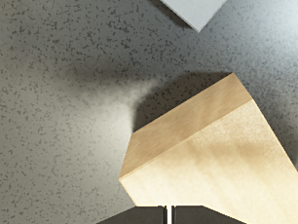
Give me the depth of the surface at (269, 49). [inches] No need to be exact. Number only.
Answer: 7
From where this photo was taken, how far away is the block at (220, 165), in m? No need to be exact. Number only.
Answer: 0.15
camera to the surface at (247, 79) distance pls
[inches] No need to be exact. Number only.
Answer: 7
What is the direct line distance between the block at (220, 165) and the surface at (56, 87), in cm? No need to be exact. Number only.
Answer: 8
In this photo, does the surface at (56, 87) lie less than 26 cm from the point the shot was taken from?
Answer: yes
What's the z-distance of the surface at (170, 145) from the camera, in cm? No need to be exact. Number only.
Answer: 15
